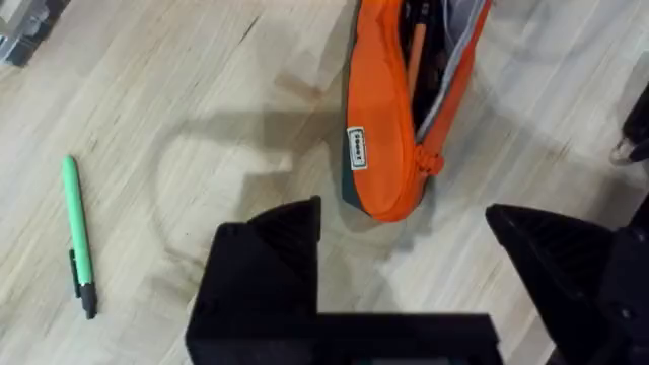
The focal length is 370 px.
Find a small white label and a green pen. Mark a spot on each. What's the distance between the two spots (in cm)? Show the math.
Small white label: pixel (355, 132), depth ≈ 32.7 cm
Green pen: pixel (79, 252), depth ≈ 32.4 cm
Difference across the image ≈ 26.5 cm
Depth difference = 32.7 - 32.4 = 0.3 cm
Straight-line distance = √(difference across the image² + depth difference²) = √(26.5² + 0.3²) = 26.5 cm
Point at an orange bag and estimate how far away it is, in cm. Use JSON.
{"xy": [395, 158], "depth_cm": 28.9}
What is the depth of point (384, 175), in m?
0.30
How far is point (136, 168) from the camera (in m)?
0.34
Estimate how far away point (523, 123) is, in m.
0.39
